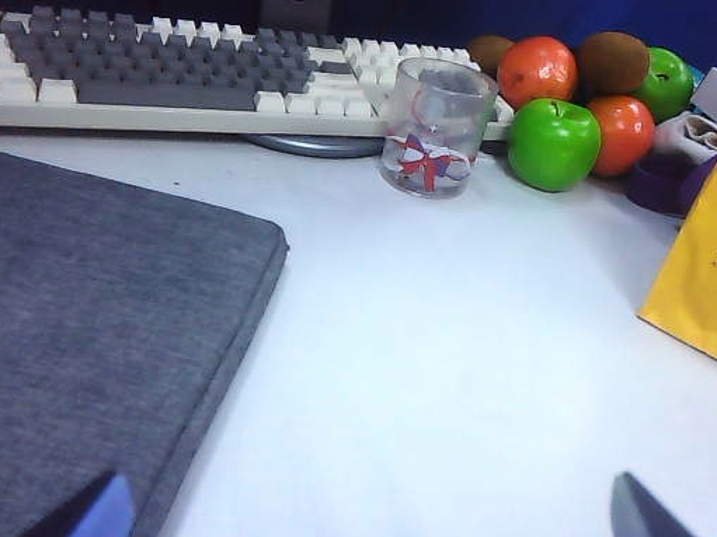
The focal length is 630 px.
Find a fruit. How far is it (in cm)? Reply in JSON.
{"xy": [554, 133], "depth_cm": 53.7}
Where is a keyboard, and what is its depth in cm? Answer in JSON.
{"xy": [47, 69], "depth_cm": 44.9}
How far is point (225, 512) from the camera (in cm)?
24.6
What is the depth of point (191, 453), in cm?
24.9
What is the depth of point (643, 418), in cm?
34.5
